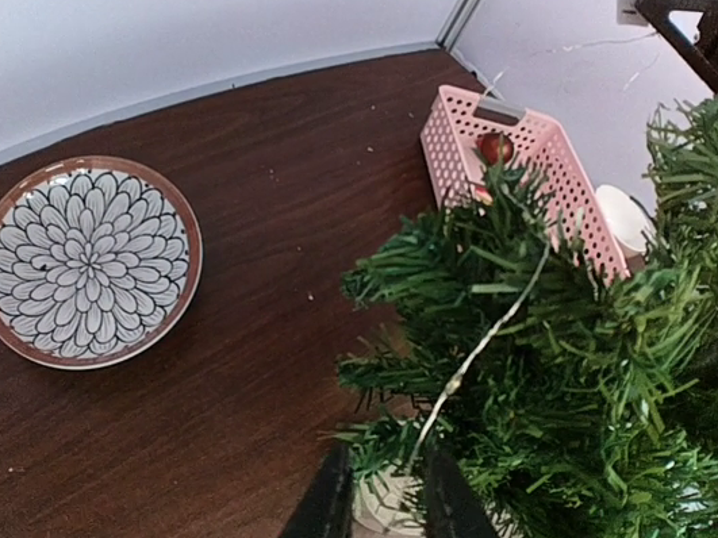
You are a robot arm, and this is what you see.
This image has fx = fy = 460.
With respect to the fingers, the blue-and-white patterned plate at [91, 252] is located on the left.
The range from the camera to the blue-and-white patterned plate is 34.5 cm.
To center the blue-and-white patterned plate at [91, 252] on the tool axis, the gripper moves 26.4 cm left and 7.1 cm down.
